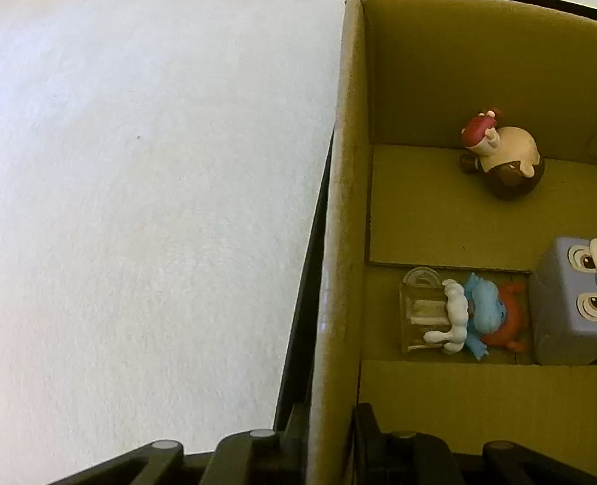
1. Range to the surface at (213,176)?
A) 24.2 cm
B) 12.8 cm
A
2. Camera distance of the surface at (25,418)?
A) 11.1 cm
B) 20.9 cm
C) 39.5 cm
B
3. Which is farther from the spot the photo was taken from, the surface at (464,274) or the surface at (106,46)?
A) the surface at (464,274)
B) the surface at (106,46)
B
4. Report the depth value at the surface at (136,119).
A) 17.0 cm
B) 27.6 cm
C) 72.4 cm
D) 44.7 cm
B
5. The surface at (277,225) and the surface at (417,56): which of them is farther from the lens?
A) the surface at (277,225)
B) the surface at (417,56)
A
